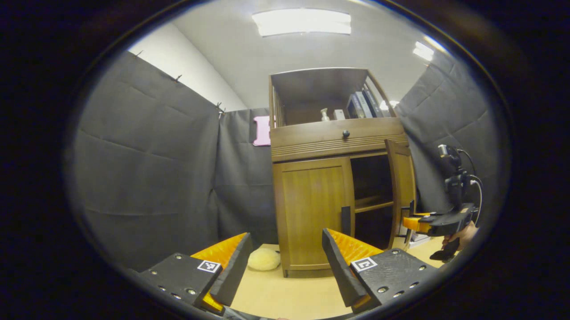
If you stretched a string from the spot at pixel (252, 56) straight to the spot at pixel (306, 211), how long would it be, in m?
1.473 m.
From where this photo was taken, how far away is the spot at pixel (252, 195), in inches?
33.2 in.
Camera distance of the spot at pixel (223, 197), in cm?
84.9 cm.
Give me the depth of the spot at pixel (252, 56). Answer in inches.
37.9 in.
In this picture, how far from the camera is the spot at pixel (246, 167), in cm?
86.6 cm.
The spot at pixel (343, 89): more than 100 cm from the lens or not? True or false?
False.
